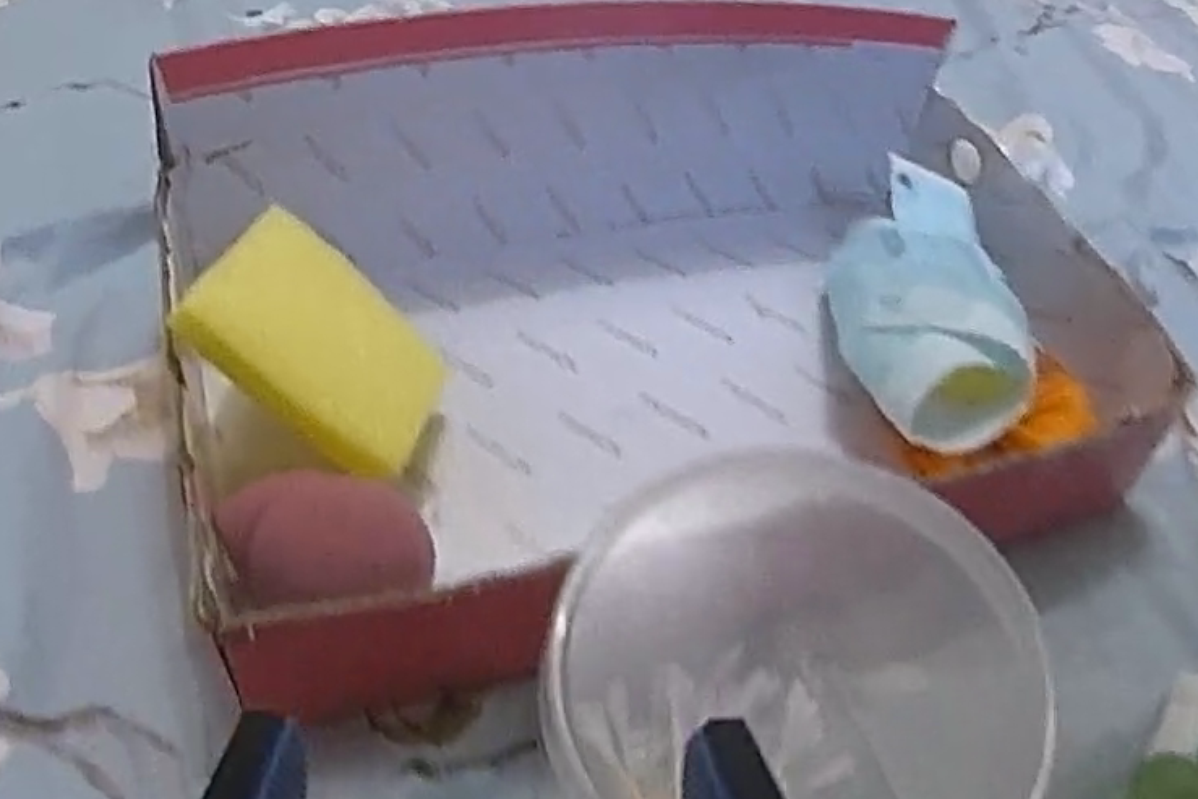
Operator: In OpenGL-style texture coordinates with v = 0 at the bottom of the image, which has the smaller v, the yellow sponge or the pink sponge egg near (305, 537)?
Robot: the pink sponge egg
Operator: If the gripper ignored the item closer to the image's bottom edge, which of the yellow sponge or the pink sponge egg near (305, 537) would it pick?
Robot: the yellow sponge
